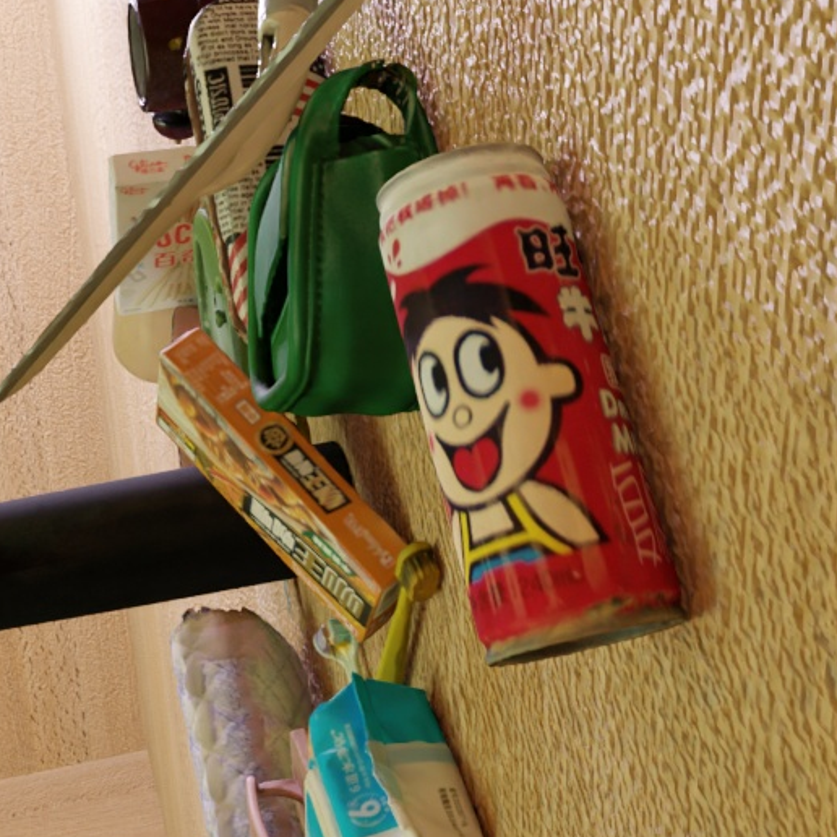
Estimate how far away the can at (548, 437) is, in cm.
40.1
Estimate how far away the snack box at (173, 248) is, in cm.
97.1
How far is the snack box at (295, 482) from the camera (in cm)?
70.2
